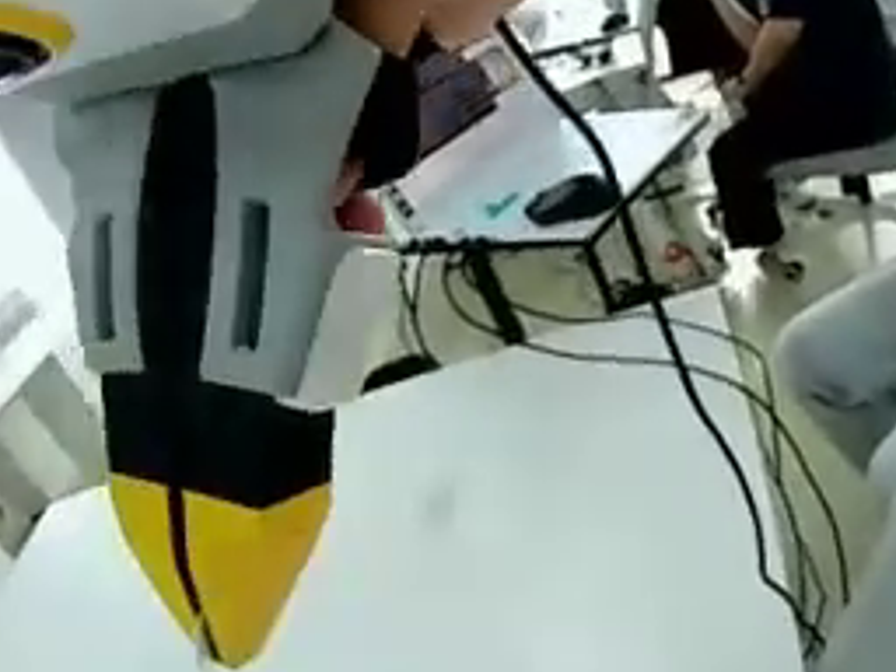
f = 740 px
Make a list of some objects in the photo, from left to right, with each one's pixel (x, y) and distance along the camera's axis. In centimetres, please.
white desk: [481, 183]; 89.4 cm
black computer mouse: [575, 197]; 73.2 cm
white desk: [617, 78]; 192.3 cm

